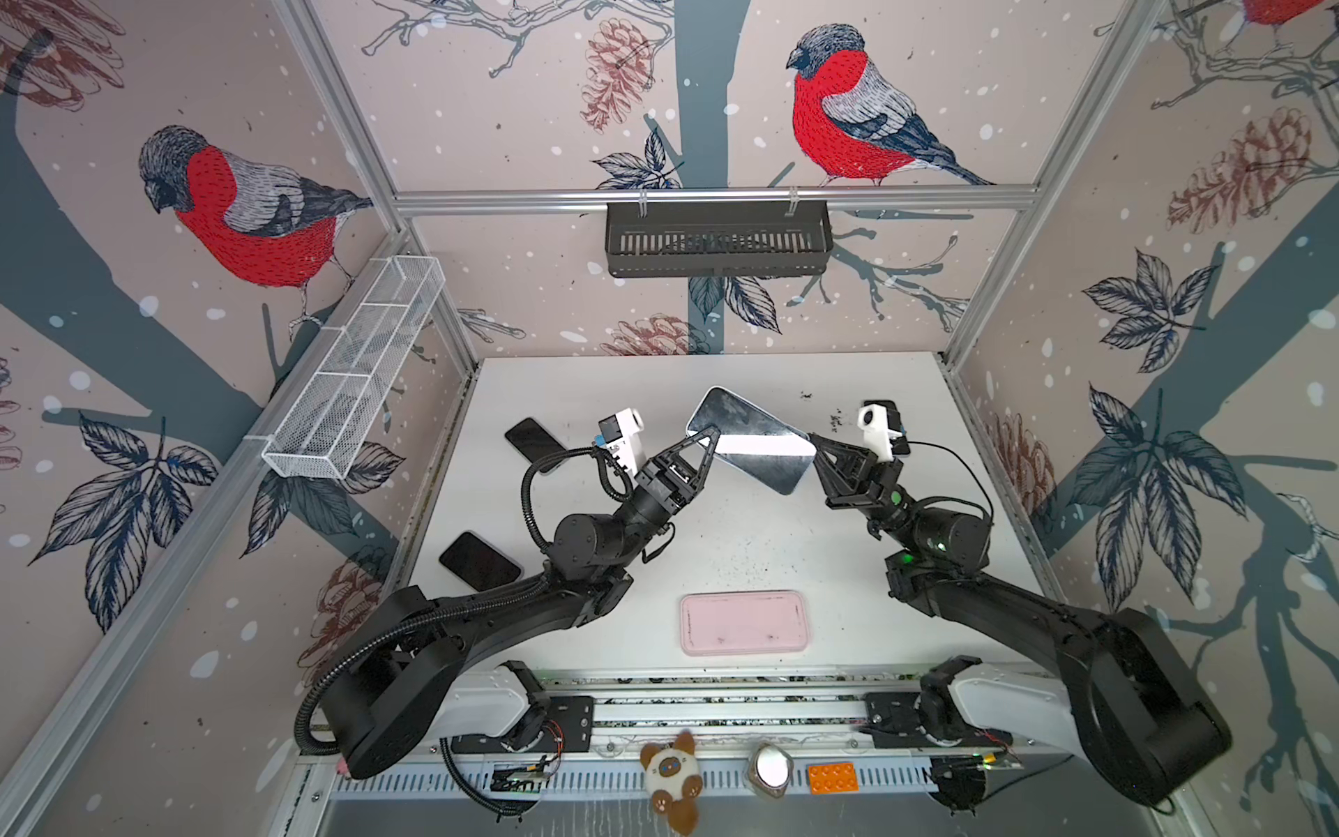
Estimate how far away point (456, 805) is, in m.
0.69
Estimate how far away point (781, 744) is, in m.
0.73
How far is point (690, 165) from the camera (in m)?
0.96
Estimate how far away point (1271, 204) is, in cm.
57.0
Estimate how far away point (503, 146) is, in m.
0.92
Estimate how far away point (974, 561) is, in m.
0.57
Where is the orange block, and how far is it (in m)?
(832, 777), 0.693 m
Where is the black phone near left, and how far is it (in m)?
(463, 552), 0.932 m
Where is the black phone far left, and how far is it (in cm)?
(529, 437), 107.2 cm
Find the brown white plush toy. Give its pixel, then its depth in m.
(674, 782), 0.671 m
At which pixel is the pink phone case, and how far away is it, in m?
(729, 621), 0.818 m
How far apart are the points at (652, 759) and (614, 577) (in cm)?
29.2
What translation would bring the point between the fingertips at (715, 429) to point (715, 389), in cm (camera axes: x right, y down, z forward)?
0.0, -4.8, -0.1
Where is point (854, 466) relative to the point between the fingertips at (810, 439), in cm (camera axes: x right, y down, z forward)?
5.5, 3.3, 0.1
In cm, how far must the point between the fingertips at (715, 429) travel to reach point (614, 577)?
21.6
